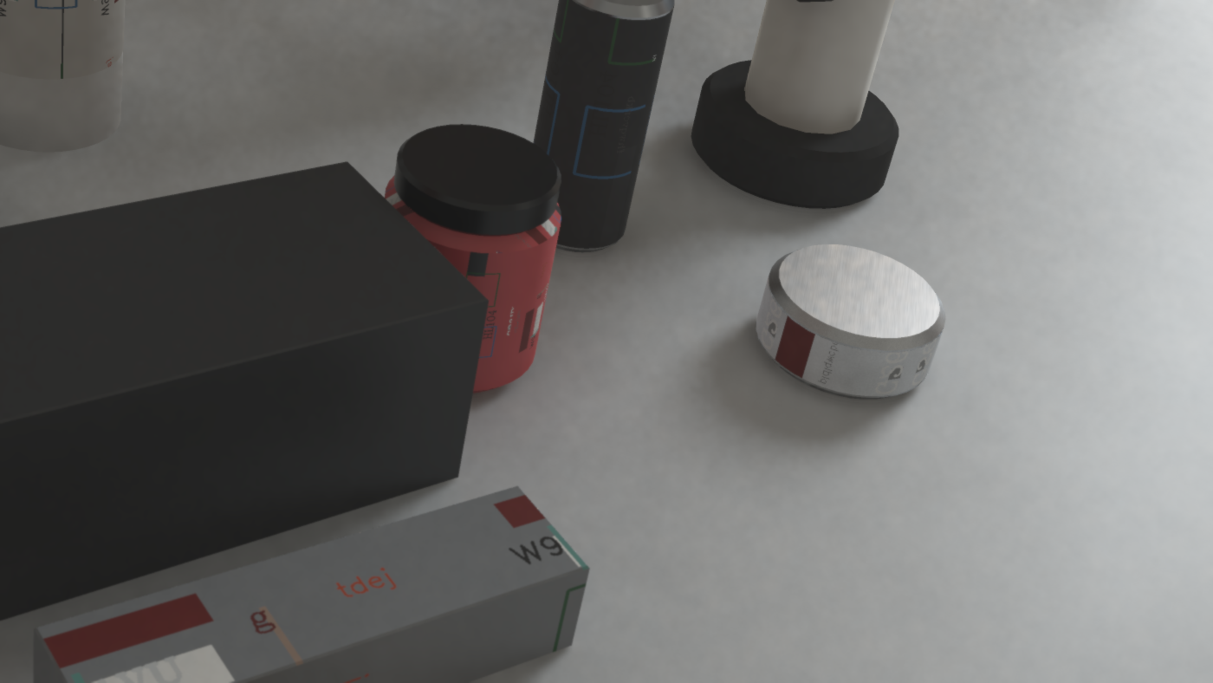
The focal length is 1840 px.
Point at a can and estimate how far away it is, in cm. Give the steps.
Pixel: (850, 321)
Endpoints: (763, 296), (936, 348)
Span in pixels = √((936 - 763)² + (348 - 296)²) = 181 px
Actual span ≈ 8.3 cm
Depth = focal length × actual span / span in pixels = 1840 × 8.3 / 181 = 84.4 cm
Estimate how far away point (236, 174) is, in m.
0.91
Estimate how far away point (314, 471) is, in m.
0.70
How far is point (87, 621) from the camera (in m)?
0.60
